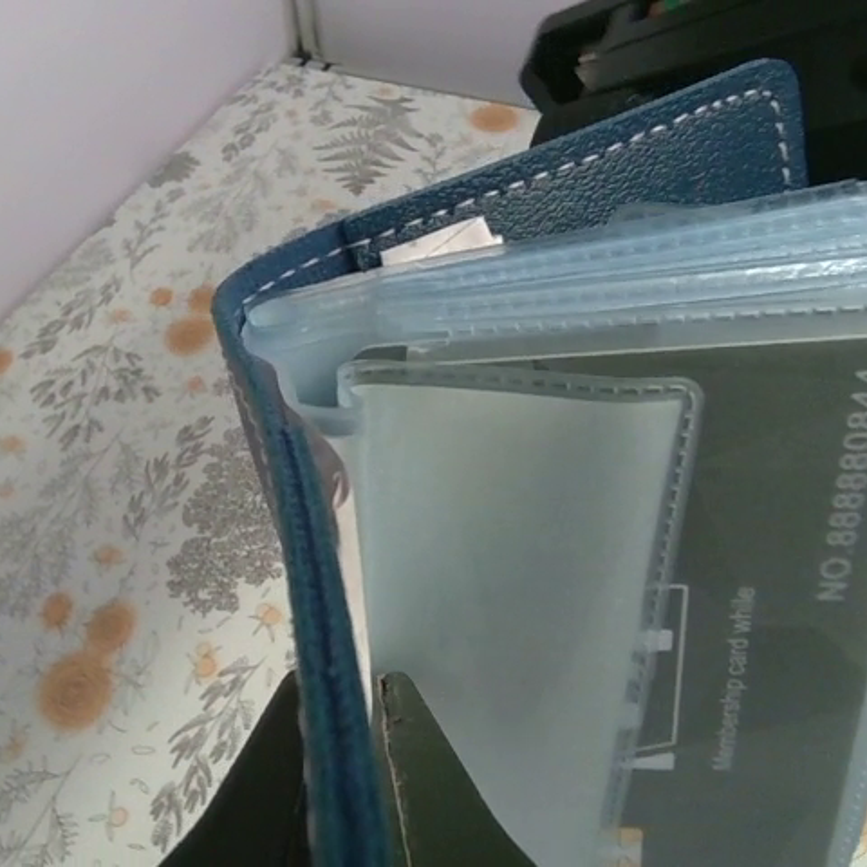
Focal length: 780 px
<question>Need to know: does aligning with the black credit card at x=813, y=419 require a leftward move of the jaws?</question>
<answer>No</answer>
